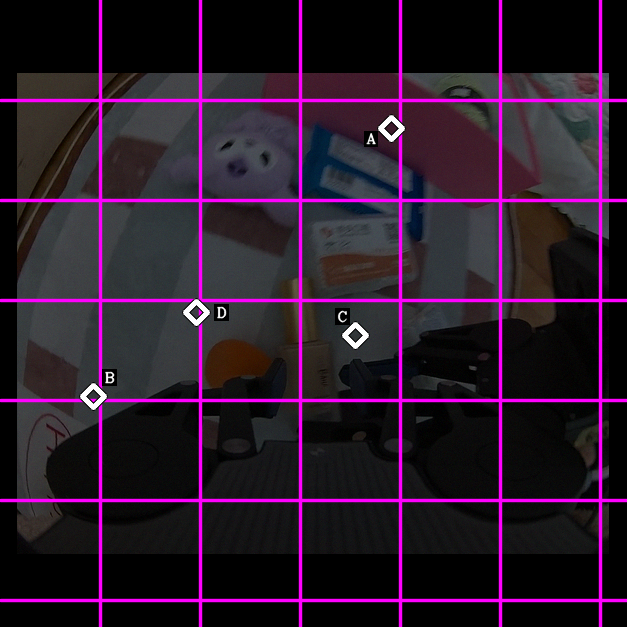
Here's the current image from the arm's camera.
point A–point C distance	190 mm
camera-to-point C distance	227 mm
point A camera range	210 mm
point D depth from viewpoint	191 mm
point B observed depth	155 mm
